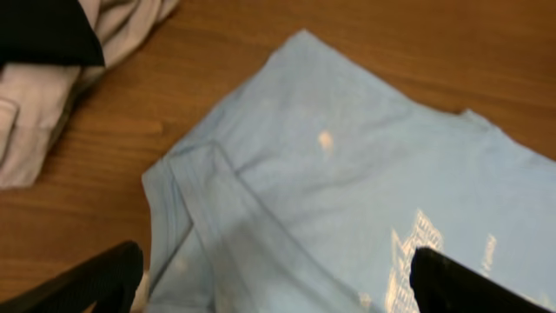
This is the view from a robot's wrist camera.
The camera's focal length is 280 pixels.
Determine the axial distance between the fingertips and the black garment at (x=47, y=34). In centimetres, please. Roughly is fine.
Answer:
8 cm.
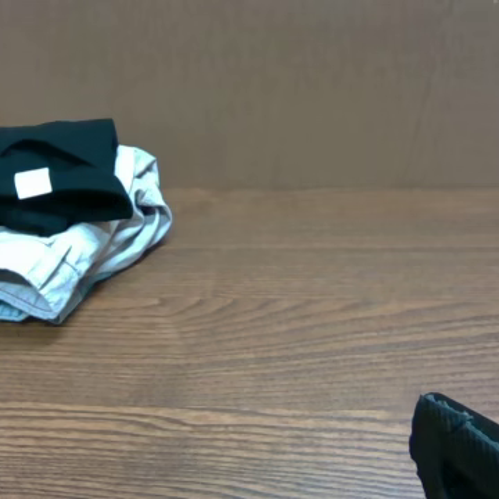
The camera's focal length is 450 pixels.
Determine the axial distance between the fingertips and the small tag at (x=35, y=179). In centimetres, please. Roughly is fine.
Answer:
28 cm.
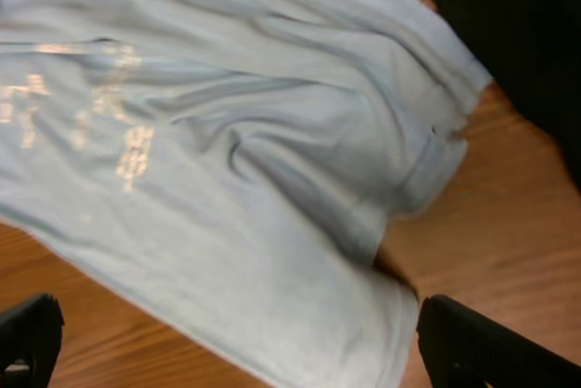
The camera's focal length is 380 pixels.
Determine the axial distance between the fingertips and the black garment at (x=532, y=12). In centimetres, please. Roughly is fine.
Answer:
15 cm.
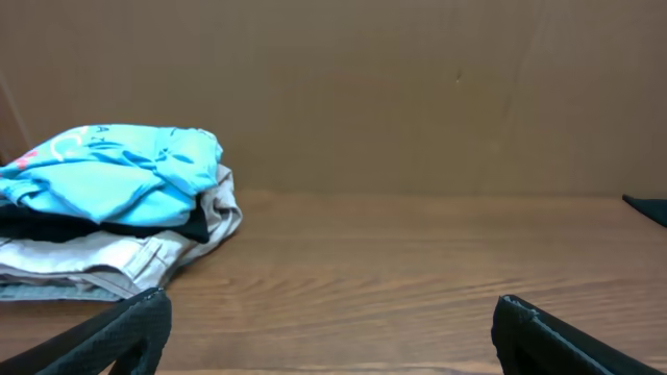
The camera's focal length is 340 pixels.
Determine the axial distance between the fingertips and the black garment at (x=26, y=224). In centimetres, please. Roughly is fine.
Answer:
21 cm.
